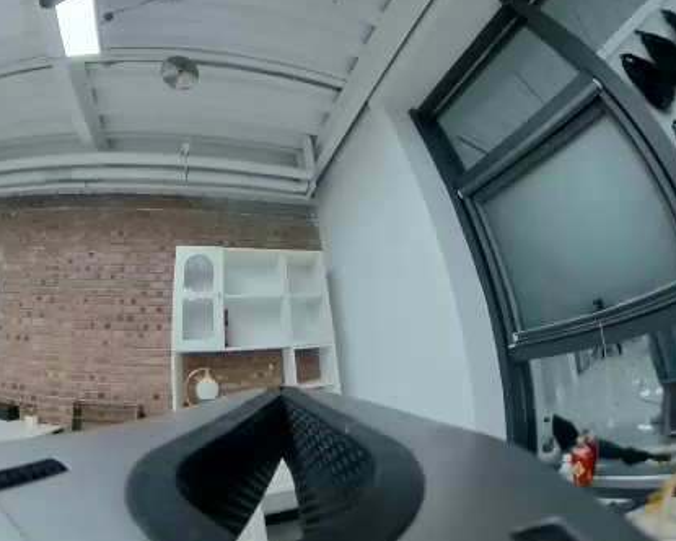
Operator: the depth at the surface at (390, 310)? Round it. Say it as you would aloud.
Robot: One hundred forty-two centimetres.
Operator: is the surface at (469, 282) behind the surface at (271, 79) depth-wise
Return a boolean.
Robot: False
Operator: Camera distance of the surface at (87, 391)? Round it. Say it as you would aloud.
Robot: Ninety-nine centimetres.
